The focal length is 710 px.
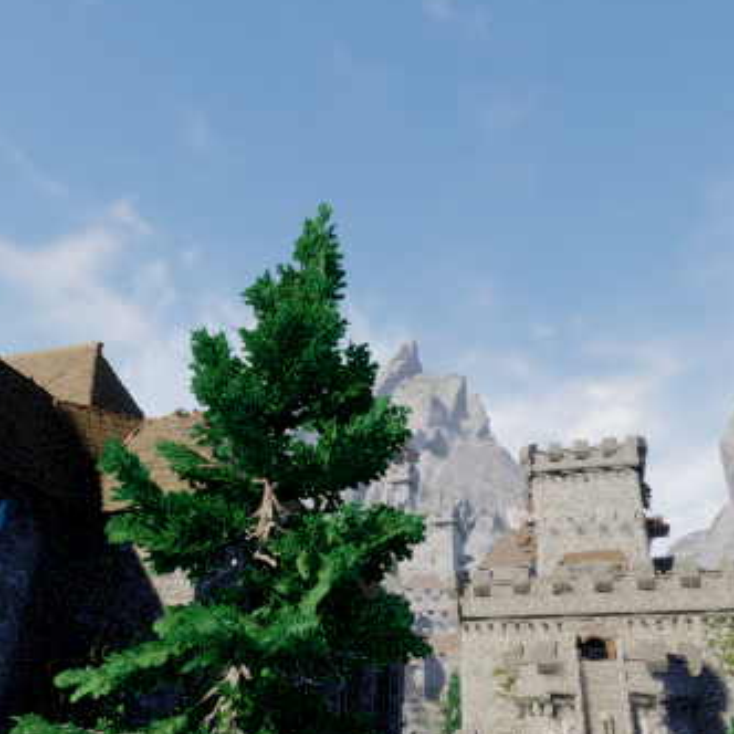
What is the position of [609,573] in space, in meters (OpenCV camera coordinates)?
(17.97, 15.57, 50.59)

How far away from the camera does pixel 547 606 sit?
168 feet

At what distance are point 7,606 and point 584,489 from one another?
6070cm

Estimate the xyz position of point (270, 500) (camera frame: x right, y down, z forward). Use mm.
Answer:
(-1102, 1604, 8125)

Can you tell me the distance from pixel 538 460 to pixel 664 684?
2757 cm

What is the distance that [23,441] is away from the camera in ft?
45.7

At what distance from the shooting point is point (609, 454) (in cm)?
6637

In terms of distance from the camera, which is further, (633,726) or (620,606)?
(620,606)

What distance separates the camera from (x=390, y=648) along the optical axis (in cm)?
800

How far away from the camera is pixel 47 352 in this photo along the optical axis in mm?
31064

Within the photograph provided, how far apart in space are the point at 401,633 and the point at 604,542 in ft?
198

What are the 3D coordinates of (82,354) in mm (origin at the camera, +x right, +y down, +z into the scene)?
(-11632, -274, 29626)

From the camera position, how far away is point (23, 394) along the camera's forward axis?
15.5 metres

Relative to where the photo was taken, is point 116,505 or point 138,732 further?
point 116,505

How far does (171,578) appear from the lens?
1346 centimetres

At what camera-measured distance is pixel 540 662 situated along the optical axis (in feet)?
150

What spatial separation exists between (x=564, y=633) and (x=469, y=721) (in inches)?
373

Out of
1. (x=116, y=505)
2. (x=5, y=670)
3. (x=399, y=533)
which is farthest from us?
(x=116, y=505)

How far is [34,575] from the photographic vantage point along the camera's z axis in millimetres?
13409

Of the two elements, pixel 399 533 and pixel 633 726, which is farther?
pixel 633 726

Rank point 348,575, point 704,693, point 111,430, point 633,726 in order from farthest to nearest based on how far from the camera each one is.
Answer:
point 704,693 → point 633,726 → point 111,430 → point 348,575

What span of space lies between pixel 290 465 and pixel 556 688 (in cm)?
4465

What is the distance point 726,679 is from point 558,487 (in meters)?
24.2
